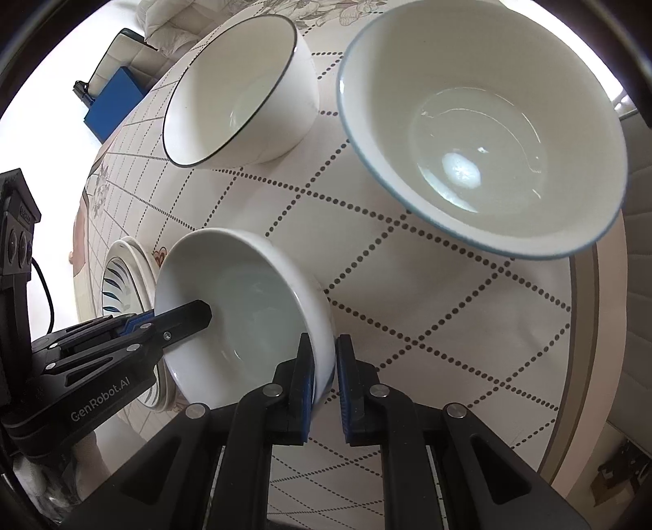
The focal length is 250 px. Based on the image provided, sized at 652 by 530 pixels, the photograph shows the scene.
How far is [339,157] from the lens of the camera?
0.468ft

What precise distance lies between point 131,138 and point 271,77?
1.021 feet

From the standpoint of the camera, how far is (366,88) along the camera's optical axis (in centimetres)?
7.9

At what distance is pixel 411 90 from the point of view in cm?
10.9

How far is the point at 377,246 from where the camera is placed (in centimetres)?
13.9

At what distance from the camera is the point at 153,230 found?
0.24 meters

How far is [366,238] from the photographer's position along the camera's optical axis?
141 millimetres

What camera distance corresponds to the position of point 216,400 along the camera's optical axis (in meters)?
0.14

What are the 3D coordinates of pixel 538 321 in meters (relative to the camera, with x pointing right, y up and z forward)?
(0.119, -0.024, 0.101)

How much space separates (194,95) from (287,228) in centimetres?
13.4

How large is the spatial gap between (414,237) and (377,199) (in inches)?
1.18

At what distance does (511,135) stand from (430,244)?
0.279 feet

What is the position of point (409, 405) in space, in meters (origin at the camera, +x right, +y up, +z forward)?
(0.027, -0.040, 0.069)

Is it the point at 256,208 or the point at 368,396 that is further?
the point at 256,208

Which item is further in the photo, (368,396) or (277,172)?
(277,172)

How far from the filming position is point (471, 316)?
11.9cm

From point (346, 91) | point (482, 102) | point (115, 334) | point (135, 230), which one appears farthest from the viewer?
point (135, 230)

